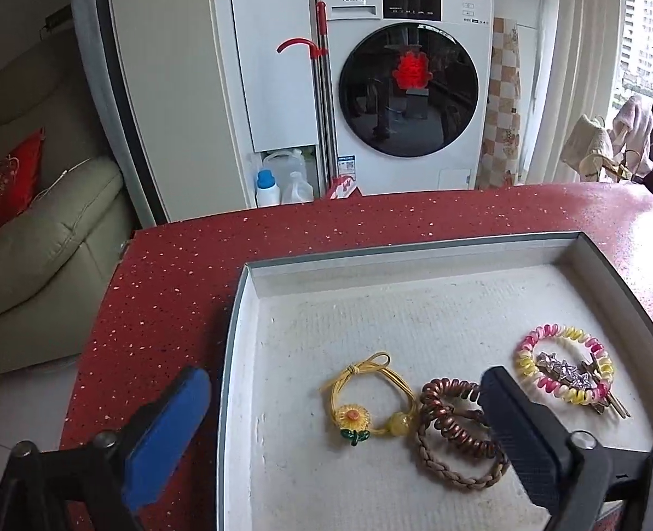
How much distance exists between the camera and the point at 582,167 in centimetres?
67.1

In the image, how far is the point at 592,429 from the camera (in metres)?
0.144

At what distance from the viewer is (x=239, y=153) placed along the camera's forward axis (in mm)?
851

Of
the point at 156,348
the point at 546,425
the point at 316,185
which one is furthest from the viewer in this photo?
the point at 316,185

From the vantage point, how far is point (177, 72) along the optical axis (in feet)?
2.178

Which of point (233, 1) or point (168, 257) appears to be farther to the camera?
point (233, 1)

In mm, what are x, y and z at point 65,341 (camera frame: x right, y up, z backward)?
(-720, -203, -707)

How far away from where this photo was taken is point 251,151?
108.6 cm

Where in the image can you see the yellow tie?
[368, 404]

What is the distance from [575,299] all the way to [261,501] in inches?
10.78

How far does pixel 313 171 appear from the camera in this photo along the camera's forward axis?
1204 mm

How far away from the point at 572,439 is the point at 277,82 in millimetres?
1161

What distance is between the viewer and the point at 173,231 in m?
0.353

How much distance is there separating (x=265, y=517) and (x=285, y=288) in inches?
6.42

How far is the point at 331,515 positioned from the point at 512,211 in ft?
1.098

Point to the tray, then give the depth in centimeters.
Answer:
[252, 281], 24.6 centimeters

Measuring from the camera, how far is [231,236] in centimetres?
33.4

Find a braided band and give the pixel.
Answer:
[455, 472]

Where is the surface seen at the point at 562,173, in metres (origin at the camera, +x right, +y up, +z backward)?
(0.855, 0.344, -0.977)

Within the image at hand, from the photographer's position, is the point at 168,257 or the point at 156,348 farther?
the point at 168,257
